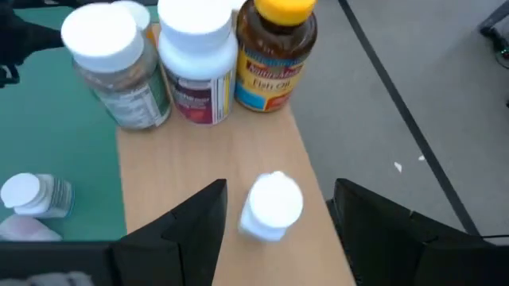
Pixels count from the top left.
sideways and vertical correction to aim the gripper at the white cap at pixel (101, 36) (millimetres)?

Correction is 119 mm to the left and 64 mm up.

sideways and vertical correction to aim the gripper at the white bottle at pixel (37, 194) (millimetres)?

Correction is 263 mm to the left and 102 mm down.

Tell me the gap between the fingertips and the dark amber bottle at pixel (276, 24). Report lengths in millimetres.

148 mm away.

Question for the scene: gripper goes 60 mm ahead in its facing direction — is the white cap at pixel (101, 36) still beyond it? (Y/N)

Y.

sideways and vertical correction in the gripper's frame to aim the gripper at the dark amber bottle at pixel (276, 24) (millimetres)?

To center the dark amber bottle at pixel (276, 24) on the tool axis, the gripper moves 6 mm to the right and 73 mm up.

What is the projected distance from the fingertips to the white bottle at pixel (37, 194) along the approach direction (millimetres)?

Roughly 159 mm ahead of the tips.

